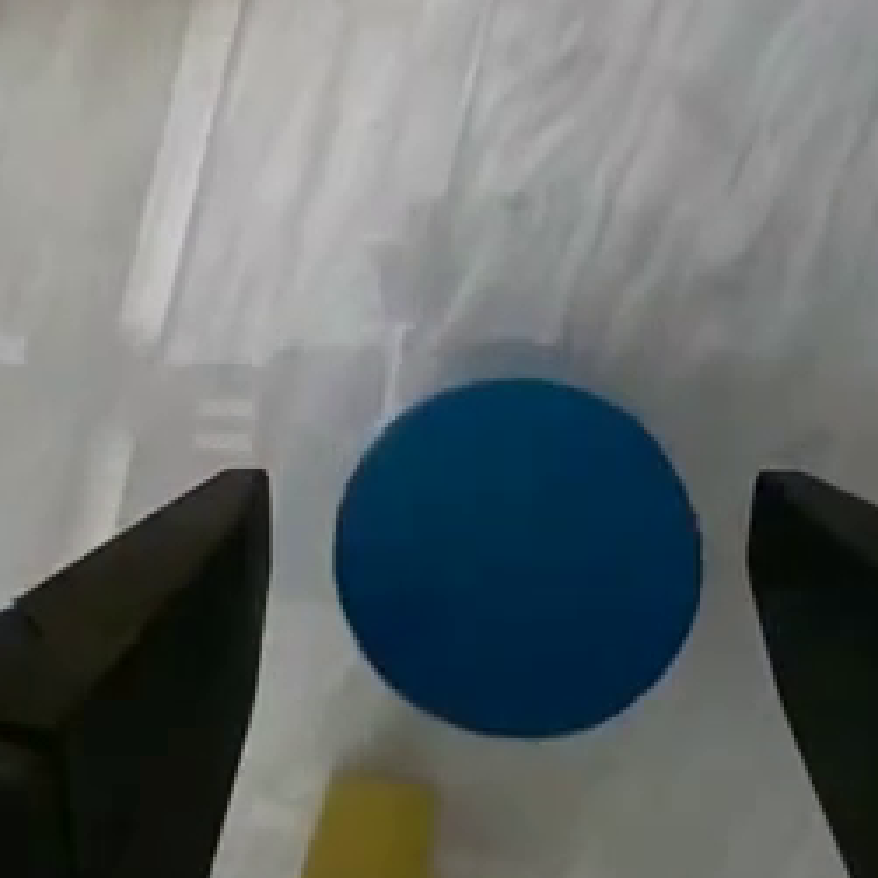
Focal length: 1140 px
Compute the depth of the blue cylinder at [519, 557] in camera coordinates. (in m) Close to 0.091 meters.
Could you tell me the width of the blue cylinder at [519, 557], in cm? Around 2.9 centimeters, I'd say.
